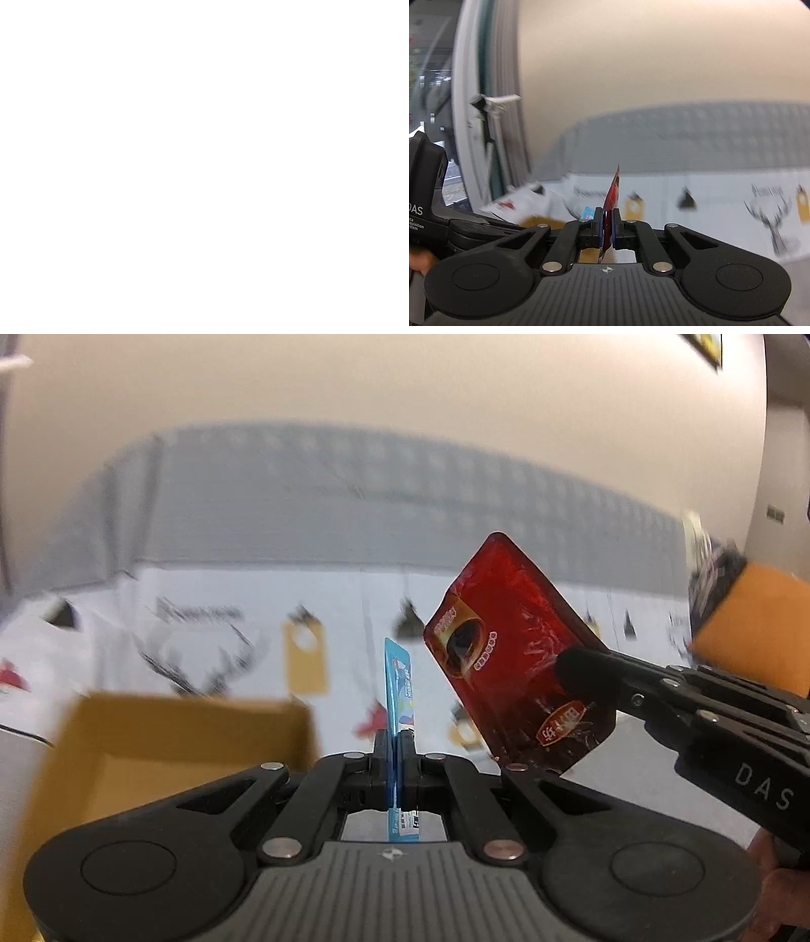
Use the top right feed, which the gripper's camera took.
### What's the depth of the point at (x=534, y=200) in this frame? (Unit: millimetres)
approximately 609 millimetres

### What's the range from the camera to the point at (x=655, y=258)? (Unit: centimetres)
approximately 6 centimetres

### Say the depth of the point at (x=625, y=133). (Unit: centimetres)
approximately 69 centimetres

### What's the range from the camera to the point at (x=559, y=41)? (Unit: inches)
approximately 35 inches

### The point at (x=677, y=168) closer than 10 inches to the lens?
nope

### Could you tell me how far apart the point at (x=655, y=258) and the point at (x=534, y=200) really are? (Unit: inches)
approximately 24 inches

